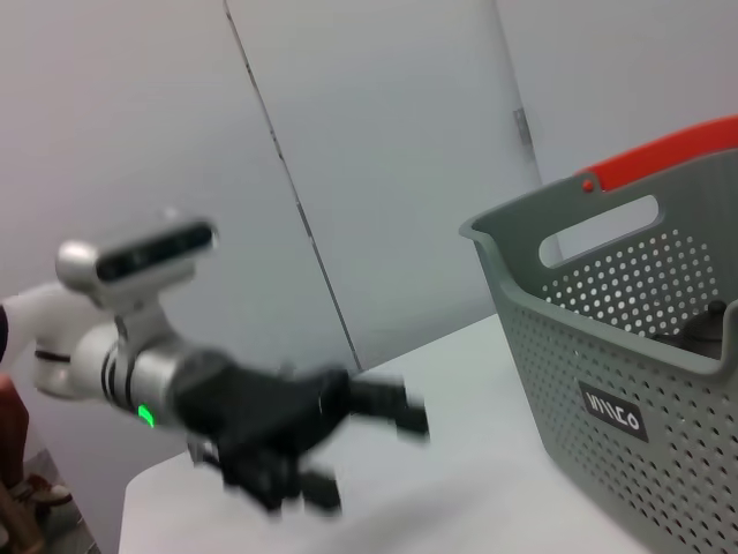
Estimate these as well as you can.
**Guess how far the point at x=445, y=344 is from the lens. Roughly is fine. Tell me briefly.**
Its depth is about 33in.

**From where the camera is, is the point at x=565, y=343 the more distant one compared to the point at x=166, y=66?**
No.

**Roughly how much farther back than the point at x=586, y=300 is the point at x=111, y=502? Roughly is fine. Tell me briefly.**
14in farther.

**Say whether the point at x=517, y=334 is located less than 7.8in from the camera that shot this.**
No.

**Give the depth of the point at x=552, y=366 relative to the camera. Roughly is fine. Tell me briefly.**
17in.

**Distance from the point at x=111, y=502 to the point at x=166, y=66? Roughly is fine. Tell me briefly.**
Somewhere around 22in.

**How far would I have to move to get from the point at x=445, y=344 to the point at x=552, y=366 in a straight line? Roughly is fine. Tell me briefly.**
Looks like 16in.

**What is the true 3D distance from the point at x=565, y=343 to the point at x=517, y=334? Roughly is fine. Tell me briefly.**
Straight line: 3in.

